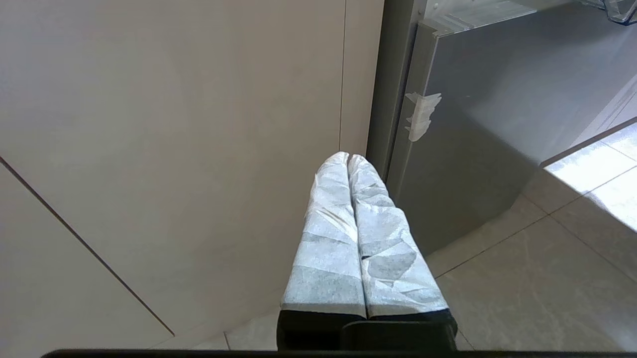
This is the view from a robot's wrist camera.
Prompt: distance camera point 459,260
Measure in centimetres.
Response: roughly 115.3 centimetres

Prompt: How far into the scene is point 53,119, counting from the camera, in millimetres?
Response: roughly 375 millimetres

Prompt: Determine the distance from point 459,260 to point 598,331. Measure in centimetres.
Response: roughly 42.3 centimetres

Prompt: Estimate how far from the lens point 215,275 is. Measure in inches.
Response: roughly 29.5 inches

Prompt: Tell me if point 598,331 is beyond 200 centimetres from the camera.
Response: no

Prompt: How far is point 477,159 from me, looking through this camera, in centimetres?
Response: roughly 80.9 centimetres

